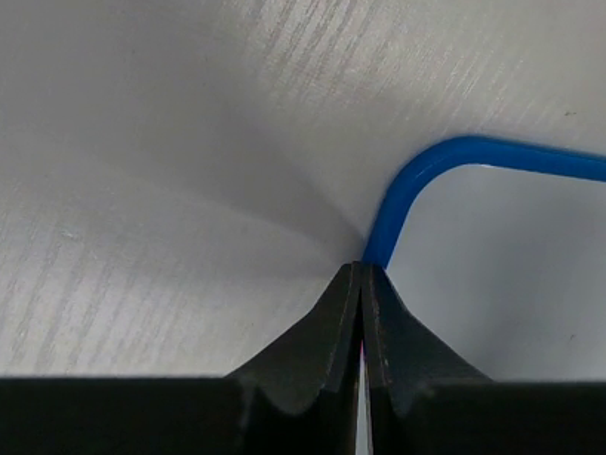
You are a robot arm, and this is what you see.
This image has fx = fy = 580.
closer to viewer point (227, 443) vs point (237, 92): point (227, 443)
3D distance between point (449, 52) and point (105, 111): 3 in
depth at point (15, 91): 4 in
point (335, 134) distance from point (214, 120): 1 in
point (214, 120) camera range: 5 in
